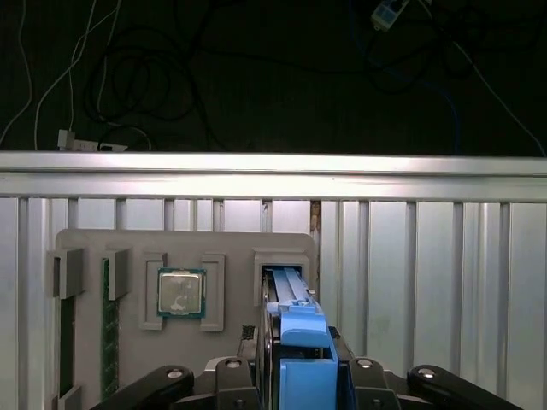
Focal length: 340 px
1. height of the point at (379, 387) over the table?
18.4 cm.
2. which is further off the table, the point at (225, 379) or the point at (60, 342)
The point at (225, 379).
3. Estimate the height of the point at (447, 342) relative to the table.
0.0 cm.
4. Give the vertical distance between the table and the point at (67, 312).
1.7 cm.
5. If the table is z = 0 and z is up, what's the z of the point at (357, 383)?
18.3 cm.
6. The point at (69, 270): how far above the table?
2.8 cm.
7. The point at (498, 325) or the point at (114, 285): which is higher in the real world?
The point at (114, 285).
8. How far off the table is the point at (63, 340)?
2.1 cm.
